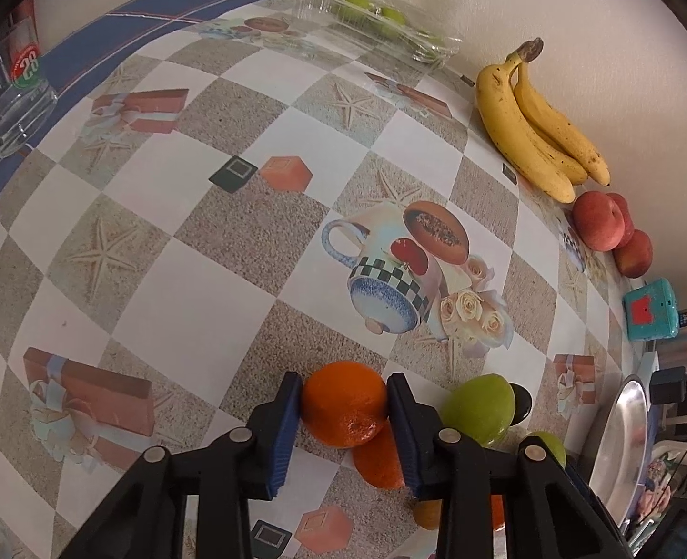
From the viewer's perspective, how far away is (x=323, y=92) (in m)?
0.194

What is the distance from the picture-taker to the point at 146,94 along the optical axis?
153mm

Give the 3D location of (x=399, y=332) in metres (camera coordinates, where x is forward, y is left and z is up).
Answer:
(0.156, -0.031, -0.029)

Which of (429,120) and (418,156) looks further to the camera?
(429,120)

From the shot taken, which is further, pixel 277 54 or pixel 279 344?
pixel 277 54

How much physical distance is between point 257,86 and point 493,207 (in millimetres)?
207

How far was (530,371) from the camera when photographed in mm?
178

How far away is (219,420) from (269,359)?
3.9 cm

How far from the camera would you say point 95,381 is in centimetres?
9.9

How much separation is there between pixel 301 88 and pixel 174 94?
9.8 cm

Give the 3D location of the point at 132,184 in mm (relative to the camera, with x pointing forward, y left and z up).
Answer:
(134, 125, 59)

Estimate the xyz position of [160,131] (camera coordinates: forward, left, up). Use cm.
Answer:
(14.9, 12.1, 10.2)

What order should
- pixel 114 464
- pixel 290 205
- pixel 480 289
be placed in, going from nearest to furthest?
pixel 114 464
pixel 290 205
pixel 480 289

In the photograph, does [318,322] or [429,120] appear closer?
[318,322]

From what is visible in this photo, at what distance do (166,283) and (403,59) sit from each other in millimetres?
333

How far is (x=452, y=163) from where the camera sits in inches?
8.33

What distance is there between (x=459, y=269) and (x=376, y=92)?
6.49 inches

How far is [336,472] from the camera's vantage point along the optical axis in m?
0.122

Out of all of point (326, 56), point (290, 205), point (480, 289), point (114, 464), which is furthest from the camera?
point (326, 56)

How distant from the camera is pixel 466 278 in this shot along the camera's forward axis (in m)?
0.182

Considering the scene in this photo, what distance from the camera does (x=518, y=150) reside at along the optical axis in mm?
231

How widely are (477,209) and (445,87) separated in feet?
0.586

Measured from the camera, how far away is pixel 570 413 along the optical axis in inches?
7.19
